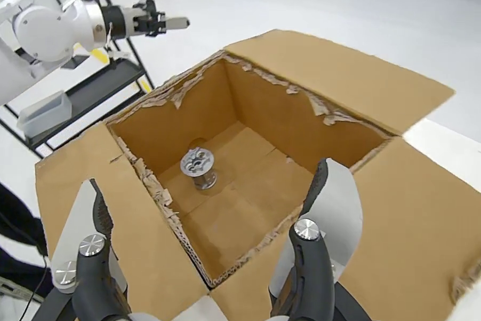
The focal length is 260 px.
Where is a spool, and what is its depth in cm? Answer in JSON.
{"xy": [198, 166], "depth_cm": 41.6}
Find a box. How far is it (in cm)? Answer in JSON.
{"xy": [345, 72], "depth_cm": 32.1}
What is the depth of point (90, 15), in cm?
40.4
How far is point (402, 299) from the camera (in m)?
0.178
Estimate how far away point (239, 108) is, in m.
0.498
